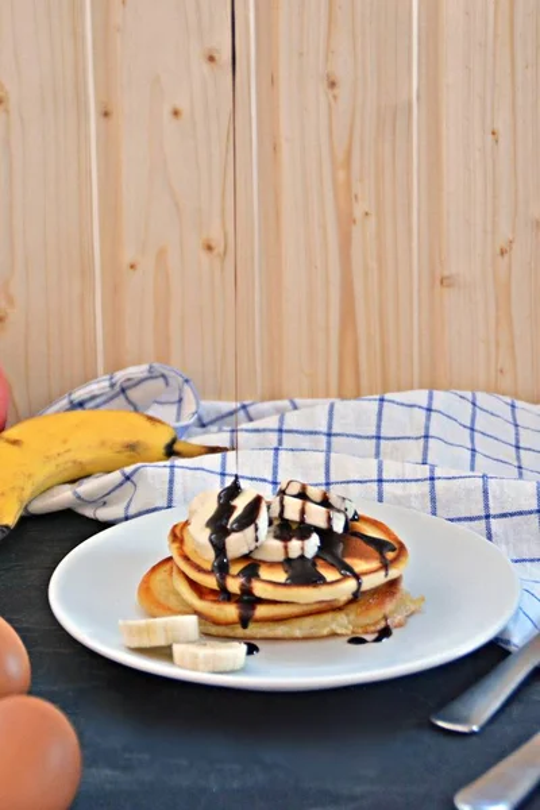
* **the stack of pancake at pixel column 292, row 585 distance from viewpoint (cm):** 66.4
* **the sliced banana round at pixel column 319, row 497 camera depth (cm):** 74.1
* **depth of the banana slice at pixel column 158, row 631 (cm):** 64.7
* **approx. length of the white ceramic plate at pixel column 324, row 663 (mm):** 210
